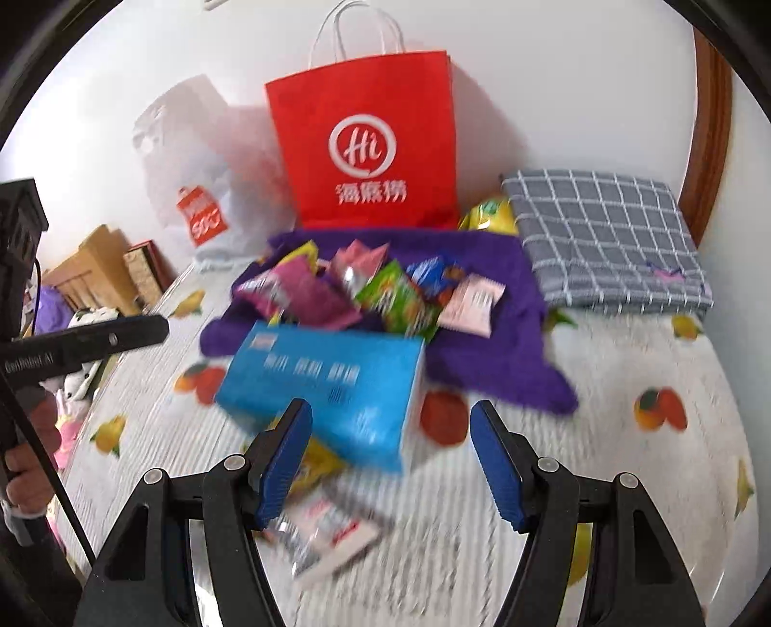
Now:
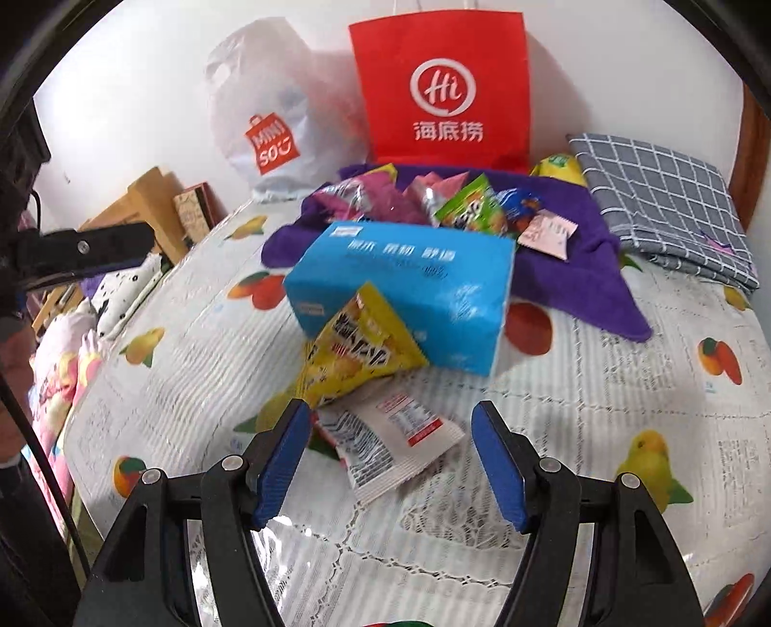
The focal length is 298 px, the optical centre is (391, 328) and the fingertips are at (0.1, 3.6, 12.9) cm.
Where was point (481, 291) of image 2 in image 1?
[380, 415]
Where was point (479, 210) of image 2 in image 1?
[393, 299]
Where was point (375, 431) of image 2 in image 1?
[305, 532]
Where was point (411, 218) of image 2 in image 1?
[329, 308]
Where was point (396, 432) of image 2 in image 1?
[322, 533]
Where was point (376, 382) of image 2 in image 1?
[301, 492]
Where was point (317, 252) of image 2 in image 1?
[240, 364]
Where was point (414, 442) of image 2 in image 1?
[337, 540]
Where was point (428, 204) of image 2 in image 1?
[349, 286]
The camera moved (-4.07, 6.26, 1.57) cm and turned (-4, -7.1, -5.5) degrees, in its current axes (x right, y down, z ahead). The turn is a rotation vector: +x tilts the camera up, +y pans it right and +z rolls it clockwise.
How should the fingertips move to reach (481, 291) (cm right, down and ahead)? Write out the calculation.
Same point in image 1: (380, 415)
Lens distortion: small
Without the rotation = (380, 415) rotated by (4, 7.1, 5.5) degrees = (410, 393)
Parallax in y = 393 - 291 = 102 px
Pixels from centre = 393 - 328 = 65 px
Depth = (focal length * move down - pixels from centre * move ahead) / parallax = (298 * 6.26 - 65 * 1.57) / 102 = (1865.48 - 102.05) / 102 = 1763.43 / 102 = 17.3 cm
Right of the camera = (x - centre x) * depth / focal length = (481 - 391) * 17.3 / 298 = 5.2 cm
Down from the camera = (y - centre y) * depth / focal length = (291 - 328) * 17.3 / 298 = -2.1 cm
Offset = (right, down, depth) - fingertips = (5.2, -2.1, 17.3) - (0.1, 3.6, 12.9) = (5.1, -5.7, 4.4) cm
Between the fingers? no
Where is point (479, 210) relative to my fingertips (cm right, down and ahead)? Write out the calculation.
Same point in image 1: (393, 299)
Lens distortion: too large to triangulate
Depth by eye ~ 23.9 cm
Right of the camera ~ 7.7 cm
Down from the camera ~ -10.4 cm
Offset = (right, down, depth) - fingertips = (7.7, -10.4, 23.9) - (0.1, 3.6, 12.9) = (7.6, -14.0, 11.0) cm
Between the fingers? no
